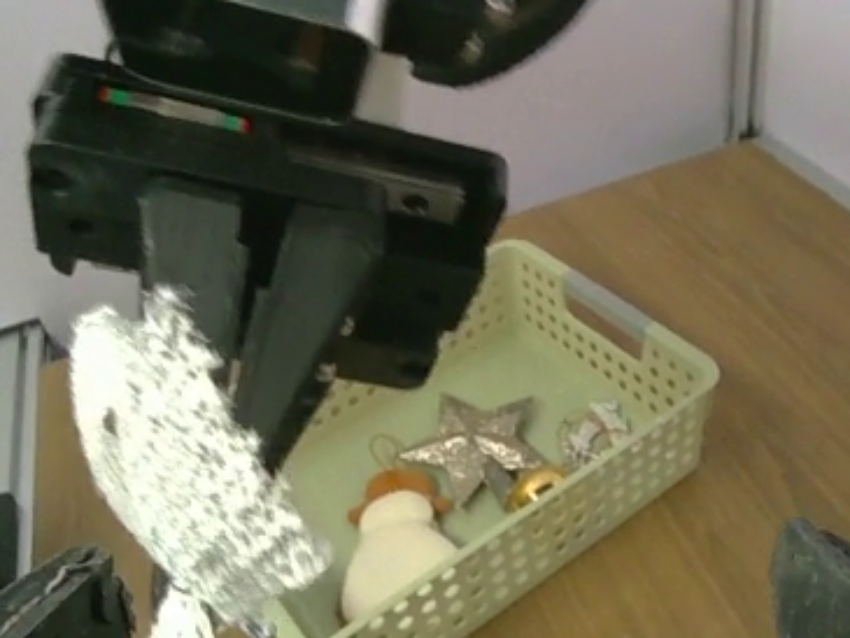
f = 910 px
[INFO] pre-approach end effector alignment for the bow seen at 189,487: 3 centimeters to the left, then 1 centimeter up.
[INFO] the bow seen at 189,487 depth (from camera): 10 centimeters.
